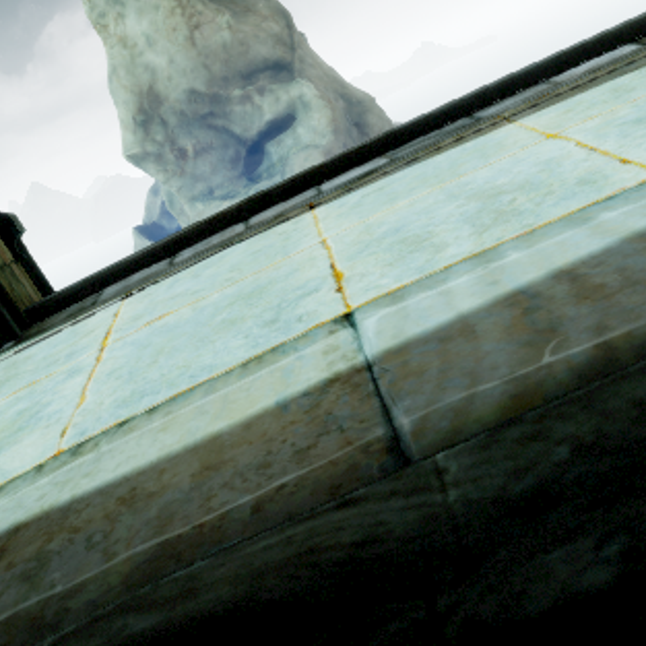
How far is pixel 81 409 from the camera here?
5.70 ft

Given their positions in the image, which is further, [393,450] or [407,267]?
[407,267]

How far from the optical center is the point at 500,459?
61cm

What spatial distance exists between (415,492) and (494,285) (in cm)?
69

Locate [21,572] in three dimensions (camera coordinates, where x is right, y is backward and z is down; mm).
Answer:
(-463, -1015, 388)

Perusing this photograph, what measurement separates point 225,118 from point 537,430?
44.6 m

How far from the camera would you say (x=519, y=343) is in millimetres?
970

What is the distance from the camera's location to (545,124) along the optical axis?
2501 mm

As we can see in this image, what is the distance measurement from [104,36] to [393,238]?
47.0 meters

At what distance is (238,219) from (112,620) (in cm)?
354

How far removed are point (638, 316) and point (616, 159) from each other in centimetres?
91

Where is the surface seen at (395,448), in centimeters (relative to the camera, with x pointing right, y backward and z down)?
(10, -85, 17)

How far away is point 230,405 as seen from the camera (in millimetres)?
1276

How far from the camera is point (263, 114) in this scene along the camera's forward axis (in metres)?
42.4

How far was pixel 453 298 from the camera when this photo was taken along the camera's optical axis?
1.27m

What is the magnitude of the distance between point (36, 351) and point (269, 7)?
45.2m

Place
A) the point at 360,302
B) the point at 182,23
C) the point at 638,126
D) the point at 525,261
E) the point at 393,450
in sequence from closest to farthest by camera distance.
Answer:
1. the point at 393,450
2. the point at 525,261
3. the point at 360,302
4. the point at 638,126
5. the point at 182,23

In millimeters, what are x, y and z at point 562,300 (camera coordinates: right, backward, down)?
(383, -1040, -34)

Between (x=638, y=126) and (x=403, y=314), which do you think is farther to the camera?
(x=638, y=126)

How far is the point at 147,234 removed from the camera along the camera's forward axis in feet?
205

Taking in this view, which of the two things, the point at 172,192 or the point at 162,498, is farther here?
the point at 172,192

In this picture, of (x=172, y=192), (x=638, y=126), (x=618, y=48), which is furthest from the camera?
(x=172, y=192)

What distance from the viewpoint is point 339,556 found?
60 centimetres
